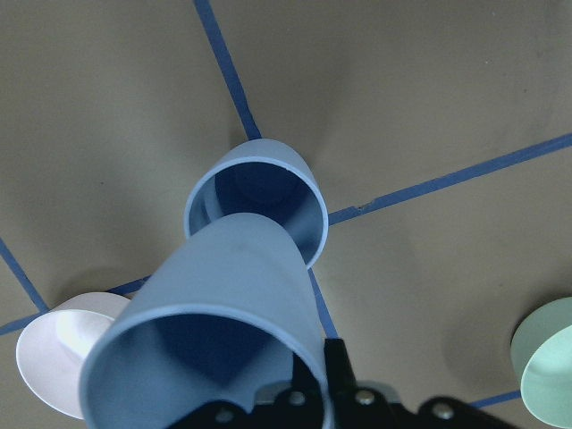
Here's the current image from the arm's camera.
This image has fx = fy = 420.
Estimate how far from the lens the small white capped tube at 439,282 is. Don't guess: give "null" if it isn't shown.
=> null
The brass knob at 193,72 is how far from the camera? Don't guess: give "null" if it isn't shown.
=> null
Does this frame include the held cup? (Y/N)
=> Y
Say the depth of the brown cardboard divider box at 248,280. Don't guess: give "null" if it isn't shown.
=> null
